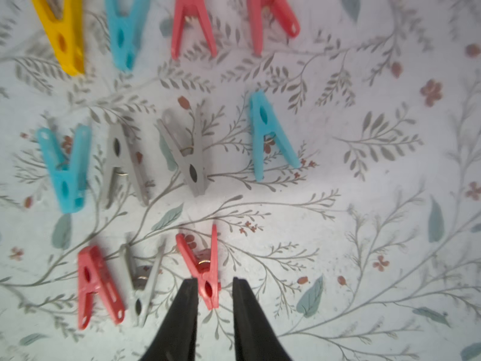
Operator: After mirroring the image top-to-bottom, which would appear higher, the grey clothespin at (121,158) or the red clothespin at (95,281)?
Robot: the red clothespin
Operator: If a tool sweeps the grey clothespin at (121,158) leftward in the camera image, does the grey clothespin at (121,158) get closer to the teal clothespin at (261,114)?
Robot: no
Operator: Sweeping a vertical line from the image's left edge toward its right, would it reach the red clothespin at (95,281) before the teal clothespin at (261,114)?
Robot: yes
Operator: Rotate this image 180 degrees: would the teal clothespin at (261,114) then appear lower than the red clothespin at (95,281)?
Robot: yes
